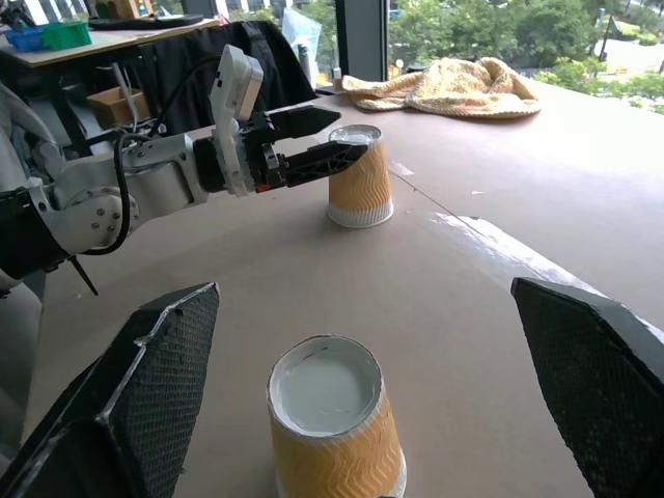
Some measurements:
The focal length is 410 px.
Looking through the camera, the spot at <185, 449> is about 8 cm away.
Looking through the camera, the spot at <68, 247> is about 30 cm away.
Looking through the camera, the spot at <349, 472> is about 17 cm away.
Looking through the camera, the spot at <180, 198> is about 33 cm away.
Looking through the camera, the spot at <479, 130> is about 57 cm away.
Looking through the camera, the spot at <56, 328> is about 34 cm away.
